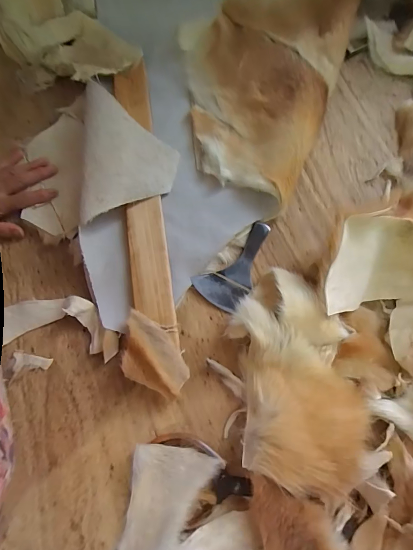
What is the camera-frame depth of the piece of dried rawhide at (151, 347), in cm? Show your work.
Edges: (123, 339), (189, 372)
Physical size across the line of sight ≈ 9.0 cm
Size in the image = √((189 − 123)² + (372 − 339)²) = 74 px
Focal length ≈ 330 px
Depth = focal length × physical size / size in the image = 330 × 9.0 / 74 = 40.1 cm
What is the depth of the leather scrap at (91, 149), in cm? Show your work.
Edges: (139, 123), (37, 227)
Physical size across the line of sight ≈ 20.8 cm
Size in the image = √((139 − 37)² + (227 − 123)²) = 146 px
Depth = focal length × physical size / size in the image = 330 × 20.8 / 146 = 47.0 cm
